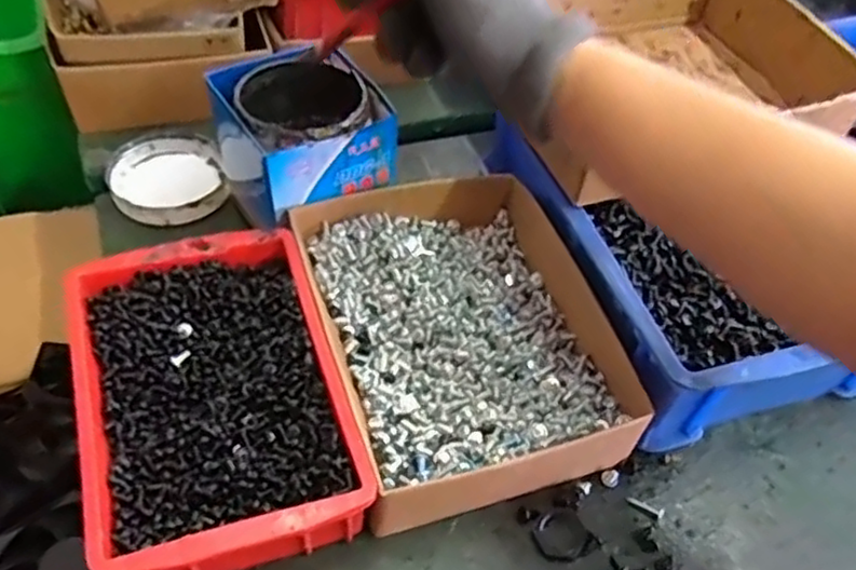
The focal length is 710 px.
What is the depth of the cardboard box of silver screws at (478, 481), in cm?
44.2
